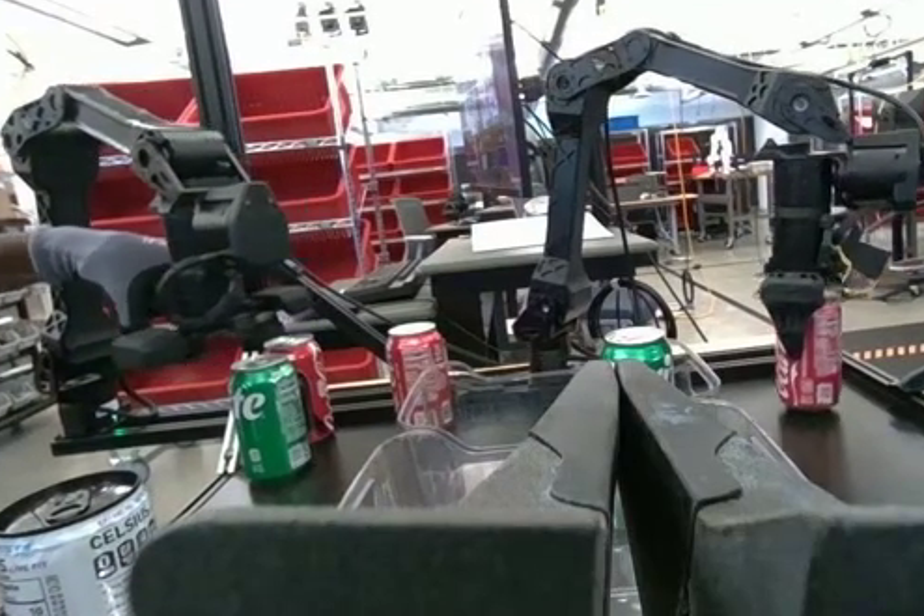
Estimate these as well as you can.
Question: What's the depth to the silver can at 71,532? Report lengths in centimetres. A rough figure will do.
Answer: 25 cm

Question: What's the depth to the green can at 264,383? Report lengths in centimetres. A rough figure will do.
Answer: 62 cm

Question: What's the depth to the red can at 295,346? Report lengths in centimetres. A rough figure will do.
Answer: 69 cm

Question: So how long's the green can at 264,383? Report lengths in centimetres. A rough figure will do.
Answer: 13 cm

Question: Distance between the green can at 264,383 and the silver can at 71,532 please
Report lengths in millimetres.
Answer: 379 mm

